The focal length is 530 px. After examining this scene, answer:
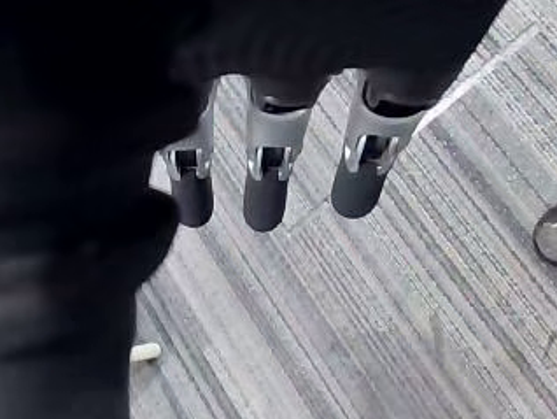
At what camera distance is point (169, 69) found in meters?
0.052

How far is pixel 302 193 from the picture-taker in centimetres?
62.6

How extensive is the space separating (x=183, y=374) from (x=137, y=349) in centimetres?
8.3

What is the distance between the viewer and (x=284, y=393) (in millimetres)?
639

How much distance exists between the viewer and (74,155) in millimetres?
45

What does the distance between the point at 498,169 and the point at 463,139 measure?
0.147ft

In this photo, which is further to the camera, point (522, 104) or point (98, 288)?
point (522, 104)

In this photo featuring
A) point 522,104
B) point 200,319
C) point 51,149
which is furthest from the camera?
point 200,319

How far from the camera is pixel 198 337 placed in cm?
69.5

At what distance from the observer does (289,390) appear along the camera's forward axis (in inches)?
25.03

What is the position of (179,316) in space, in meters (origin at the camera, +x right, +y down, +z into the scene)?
(-0.137, 0.147, 0.709)

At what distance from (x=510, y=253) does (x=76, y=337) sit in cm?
54.8

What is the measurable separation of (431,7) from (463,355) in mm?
544

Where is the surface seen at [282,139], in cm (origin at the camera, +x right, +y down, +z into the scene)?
(0.1, -1.8, 14.4)

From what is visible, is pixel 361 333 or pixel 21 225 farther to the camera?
pixel 361 333

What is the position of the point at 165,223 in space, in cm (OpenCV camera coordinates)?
(-1.3, 0.2, 5.8)

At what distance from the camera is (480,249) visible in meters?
0.550

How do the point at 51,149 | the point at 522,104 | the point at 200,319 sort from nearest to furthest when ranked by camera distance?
the point at 51,149
the point at 522,104
the point at 200,319

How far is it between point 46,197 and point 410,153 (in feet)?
1.840

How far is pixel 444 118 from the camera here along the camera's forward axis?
1.868 ft

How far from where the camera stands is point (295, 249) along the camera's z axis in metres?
0.632

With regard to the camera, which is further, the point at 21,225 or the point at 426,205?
the point at 426,205

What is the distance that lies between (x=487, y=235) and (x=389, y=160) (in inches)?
17.45
